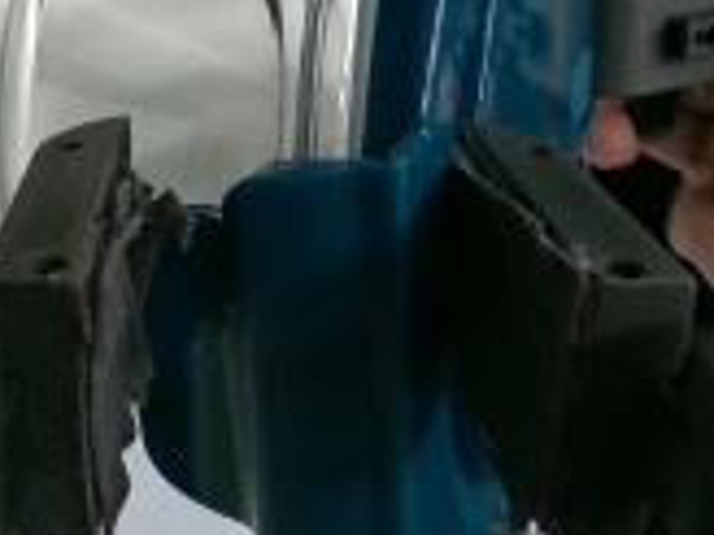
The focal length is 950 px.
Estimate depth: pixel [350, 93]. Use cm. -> 11.0 cm
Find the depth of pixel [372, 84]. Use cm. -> 10.9 cm
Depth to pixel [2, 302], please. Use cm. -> 7.2 cm
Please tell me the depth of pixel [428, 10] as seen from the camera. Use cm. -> 10.8 cm
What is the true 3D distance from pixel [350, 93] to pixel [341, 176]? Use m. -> 0.021 m
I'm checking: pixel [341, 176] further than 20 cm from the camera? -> no
